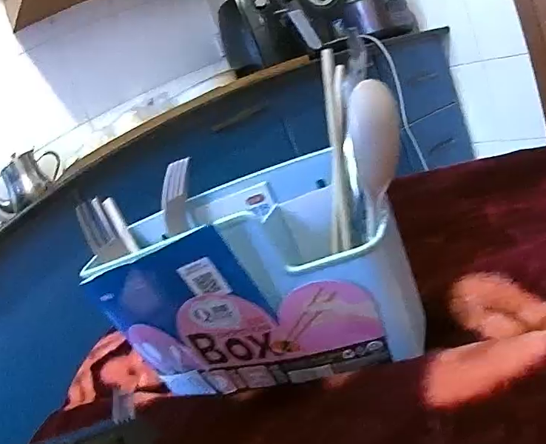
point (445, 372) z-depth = 19.7 cm.
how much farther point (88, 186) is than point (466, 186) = 34.3 cm.
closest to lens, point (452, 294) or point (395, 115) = Point (395, 115).
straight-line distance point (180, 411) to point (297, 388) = 8.8 cm.
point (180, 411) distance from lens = 27.8 cm.
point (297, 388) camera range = 24.5 cm.
